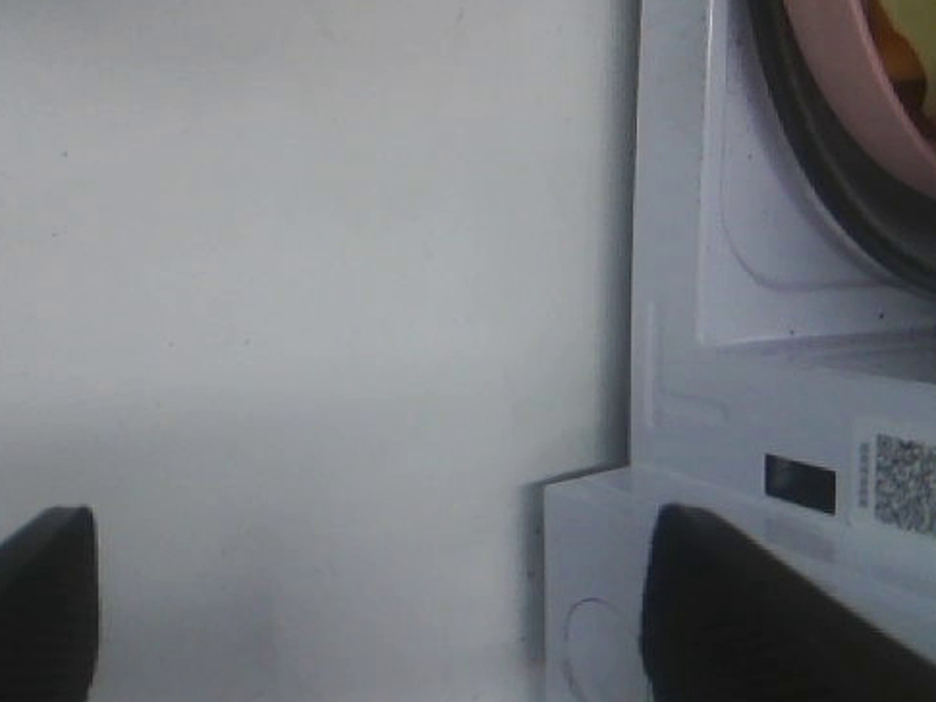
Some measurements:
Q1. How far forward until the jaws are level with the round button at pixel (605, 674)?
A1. approximately 126 mm

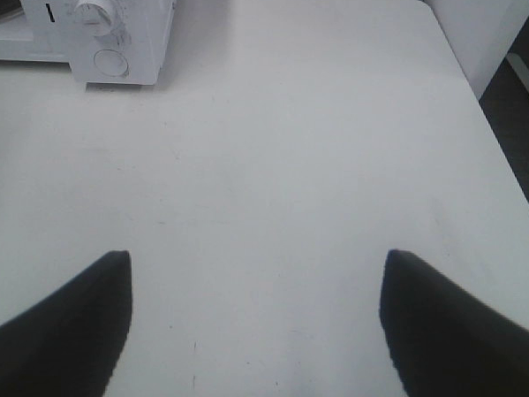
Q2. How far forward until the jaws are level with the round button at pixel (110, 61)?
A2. approximately 397 mm

